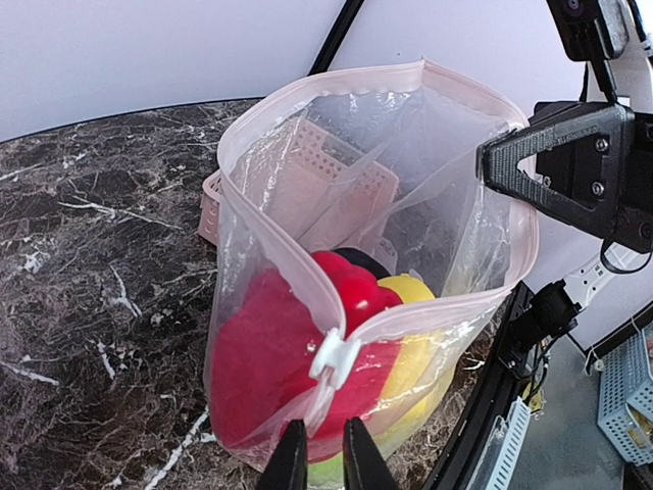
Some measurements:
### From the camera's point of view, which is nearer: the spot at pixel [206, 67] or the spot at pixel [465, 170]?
The spot at pixel [465, 170].

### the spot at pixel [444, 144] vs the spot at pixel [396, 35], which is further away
The spot at pixel [396, 35].

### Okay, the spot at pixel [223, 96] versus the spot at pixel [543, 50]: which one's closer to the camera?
The spot at pixel [543, 50].

